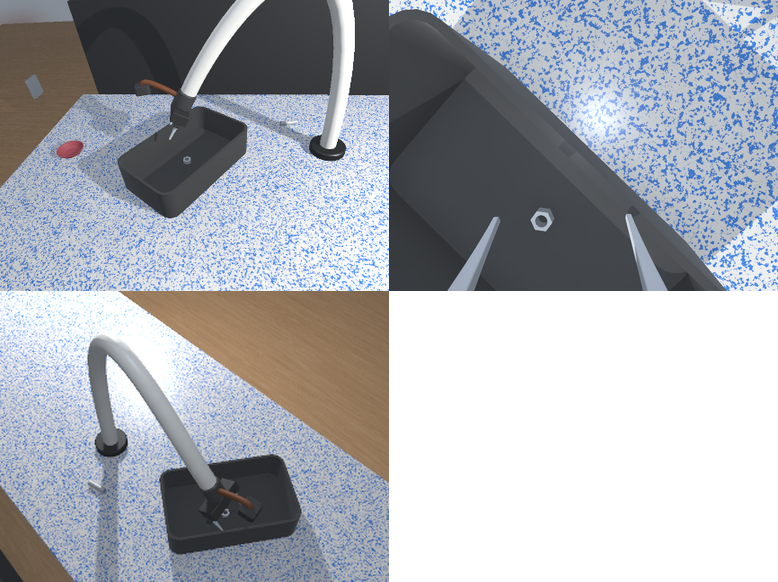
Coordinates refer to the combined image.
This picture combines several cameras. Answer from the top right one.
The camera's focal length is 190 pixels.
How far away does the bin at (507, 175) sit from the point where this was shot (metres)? 0.199 m
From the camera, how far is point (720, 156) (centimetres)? 18.6 cm
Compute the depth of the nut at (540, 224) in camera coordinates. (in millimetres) 195 mm
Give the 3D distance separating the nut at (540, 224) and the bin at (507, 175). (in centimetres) 6.1 cm
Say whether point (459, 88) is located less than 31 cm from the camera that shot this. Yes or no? yes
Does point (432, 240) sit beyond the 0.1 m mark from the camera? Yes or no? yes
